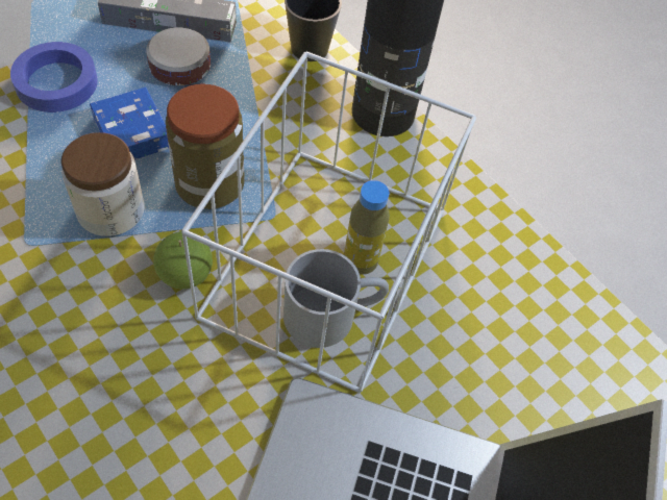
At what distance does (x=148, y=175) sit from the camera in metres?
0.951

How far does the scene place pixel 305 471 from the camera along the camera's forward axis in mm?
757

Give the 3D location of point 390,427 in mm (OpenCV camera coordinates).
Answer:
(59, 185, 788)

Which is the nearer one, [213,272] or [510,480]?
[510,480]

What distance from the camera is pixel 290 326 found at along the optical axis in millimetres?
835

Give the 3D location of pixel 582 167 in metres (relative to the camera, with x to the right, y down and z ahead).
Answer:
(0.654, -0.218, 1.987)

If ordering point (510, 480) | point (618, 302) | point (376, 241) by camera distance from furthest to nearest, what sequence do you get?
point (618, 302) → point (376, 241) → point (510, 480)

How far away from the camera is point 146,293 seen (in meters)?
0.863

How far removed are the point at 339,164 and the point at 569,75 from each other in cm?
141.4

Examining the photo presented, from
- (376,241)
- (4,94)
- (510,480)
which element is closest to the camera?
(510,480)

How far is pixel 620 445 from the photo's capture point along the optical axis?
630 millimetres

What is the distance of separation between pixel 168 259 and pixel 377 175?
305 mm

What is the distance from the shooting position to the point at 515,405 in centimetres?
82.5

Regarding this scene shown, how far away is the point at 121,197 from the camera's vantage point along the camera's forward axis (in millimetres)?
845

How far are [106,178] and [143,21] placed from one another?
0.360 meters

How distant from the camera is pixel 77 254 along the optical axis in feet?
2.896

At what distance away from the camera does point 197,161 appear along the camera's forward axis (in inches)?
33.36

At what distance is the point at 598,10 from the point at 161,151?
1.821 metres

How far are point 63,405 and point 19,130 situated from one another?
38.9cm

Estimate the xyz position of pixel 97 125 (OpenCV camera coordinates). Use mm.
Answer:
(-306, -161, 978)

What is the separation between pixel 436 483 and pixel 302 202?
0.378 meters

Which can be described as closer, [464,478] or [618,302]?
[464,478]
